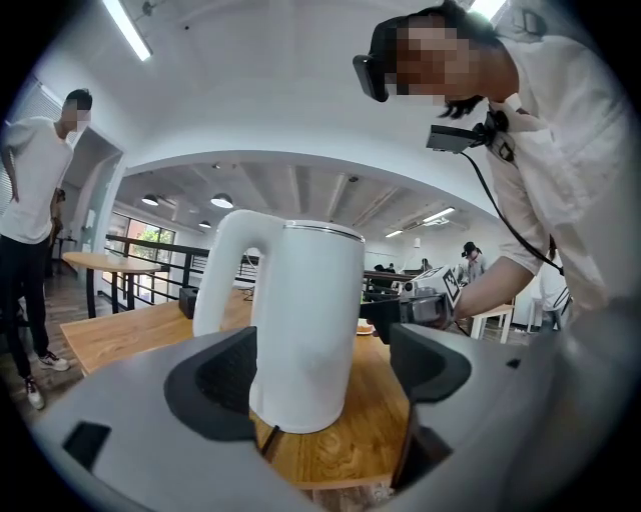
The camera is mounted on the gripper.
distance between point (198, 187) and the kettle at (306, 321) (m) ... 6.68
range delta point (392, 195) minus the kettle at (306, 321) (m) ... 3.92
point (198, 187) depth from viewpoint (m) ... 4.39
point (274, 314) distance from viewpoint (m) ... 0.15
point (354, 153) camera depth (m) ... 1.49
point (457, 256) distance from lens (m) ... 3.95
